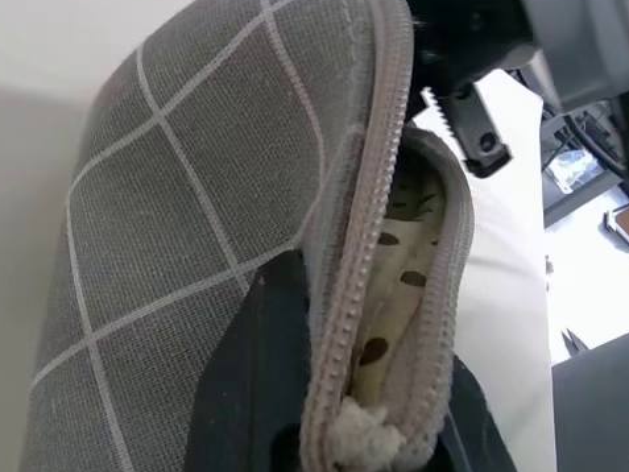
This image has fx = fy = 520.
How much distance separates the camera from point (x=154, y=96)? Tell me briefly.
Somewhere near 0.120 m.
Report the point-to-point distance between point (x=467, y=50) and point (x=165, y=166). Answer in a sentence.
The distance is about 0.078 m.
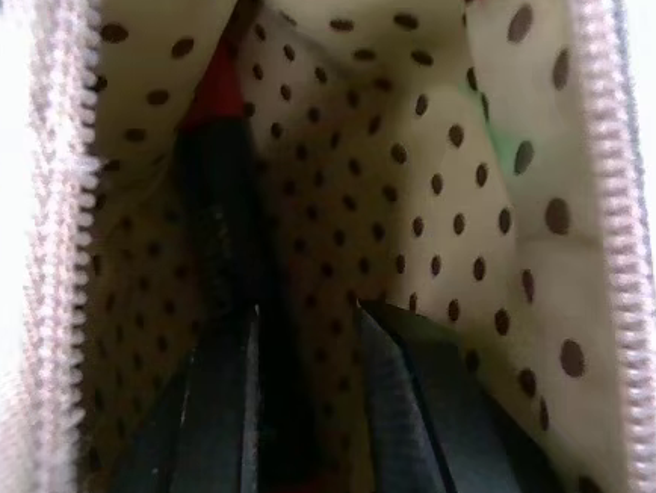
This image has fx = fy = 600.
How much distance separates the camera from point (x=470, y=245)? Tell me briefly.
Somewhere near 0.090 m.
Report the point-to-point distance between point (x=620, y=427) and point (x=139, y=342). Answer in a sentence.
The distance is about 0.089 m.
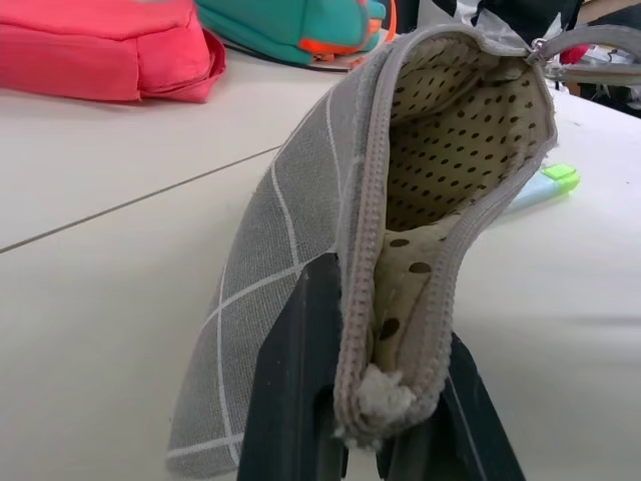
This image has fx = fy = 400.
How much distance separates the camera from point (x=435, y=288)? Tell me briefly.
Somewhere near 0.067 m.
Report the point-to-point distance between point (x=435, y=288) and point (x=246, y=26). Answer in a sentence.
The distance is about 0.539 m.
